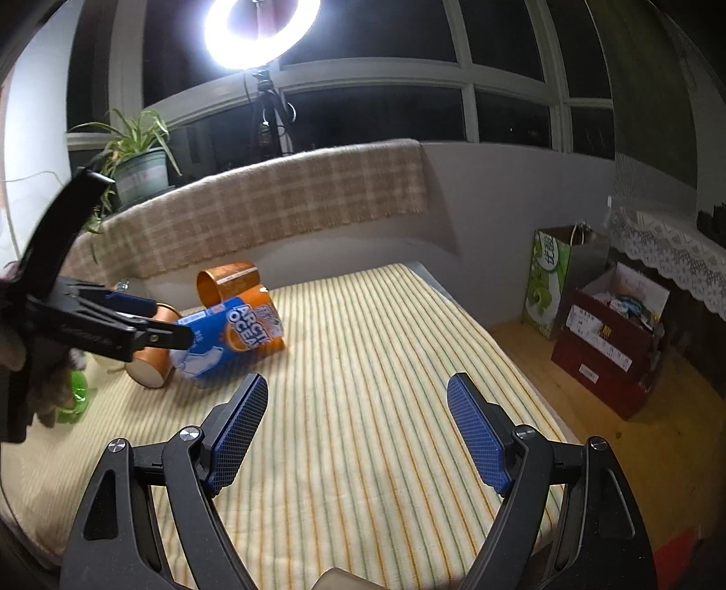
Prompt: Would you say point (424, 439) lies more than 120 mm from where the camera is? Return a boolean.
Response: True

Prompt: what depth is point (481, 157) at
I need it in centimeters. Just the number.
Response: 43.4

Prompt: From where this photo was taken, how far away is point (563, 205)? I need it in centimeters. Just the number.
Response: 52.2

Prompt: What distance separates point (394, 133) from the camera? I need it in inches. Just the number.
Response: 42.6

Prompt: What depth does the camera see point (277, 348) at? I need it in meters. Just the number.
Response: 0.297

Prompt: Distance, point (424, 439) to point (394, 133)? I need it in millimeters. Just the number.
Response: 1246

